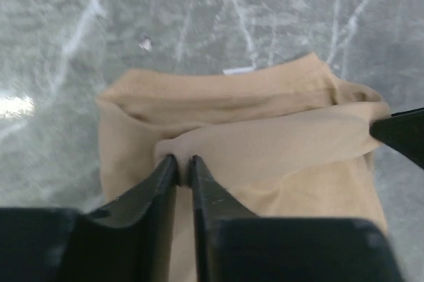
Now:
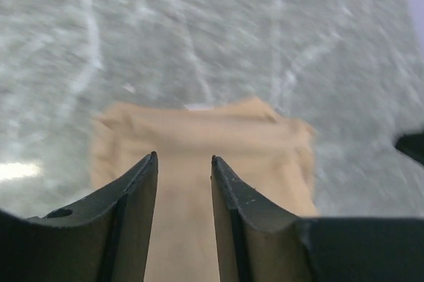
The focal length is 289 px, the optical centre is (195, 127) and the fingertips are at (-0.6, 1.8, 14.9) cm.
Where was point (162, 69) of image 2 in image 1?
[190, 14]
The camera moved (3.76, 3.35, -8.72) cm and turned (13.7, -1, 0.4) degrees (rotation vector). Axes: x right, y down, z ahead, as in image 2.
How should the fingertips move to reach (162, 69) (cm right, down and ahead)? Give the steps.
In image 1: (190, 14)
Lens distortion: small
Without the rotation = (190, 14) rotated by (-13.7, 1, -0.4) degrees = (195, 88)
Disparity in x = 195 - 162 = 33 px
Pixels from centre = 195 - 195 = 0 px
Depth = (focal length * move right - pixels from centre * move ahead) / disparity = (289 * 3.76 - 0 * (-8.72)) / 33 = (1086.64 - 0) / 33 = 1086.64 / 33 = 32.9 cm
Right of the camera = (x - centre x) * depth / focal length = (162 - 195) * 32.9 / 289 = -3.8 cm
Down from the camera = (y - centre y) * depth / focal length = (69 - 127) * 32.9 / 289 = -6.6 cm
From the fingertips = (right, down, depth) - fingertips = (-3.8, -6.6, 32.9) - (-0.6, 1.8, 14.9) = (-3.2, -8.4, 18.0) cm
Is that point where the fingertips would close? no
